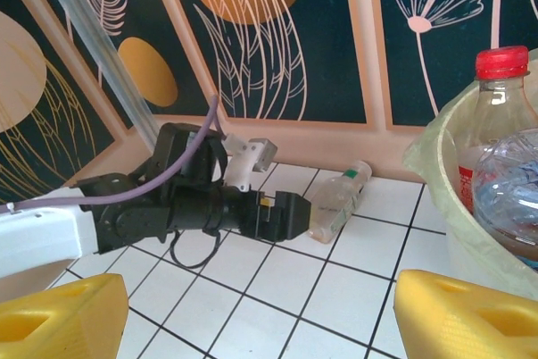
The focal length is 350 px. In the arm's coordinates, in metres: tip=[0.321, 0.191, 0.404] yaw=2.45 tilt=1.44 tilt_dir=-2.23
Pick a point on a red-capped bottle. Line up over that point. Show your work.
Red-capped bottle: at (505, 112)
Spot straight below the gripper: below the image
Gap right in the image ≈ 0.156 m
Gap up in the image ≈ 0.161 m
Image right, in the arm's axes = (cos(yaw), sin(yaw)) = (cos(2.45), sin(2.45)) = (-0.770, 0.638)
Image up, in the arm's axes = (-sin(yaw), cos(yaw)) = (-0.638, -0.770)
Move = gap right × image right + gap up × image up = 0.156 × (-0.770, 0.638) + 0.161 × (-0.638, -0.770) = (-0.223, -0.024) m
New position = tip + move = (0.321, 0.191) + (-0.223, -0.024) = (0.098, 0.167) m
Distance to move = √((-0.223)² + (-0.024)²) = 0.224 m
Lined up already (within 0.02 m)? 0.224 ≥ 0.02, so no
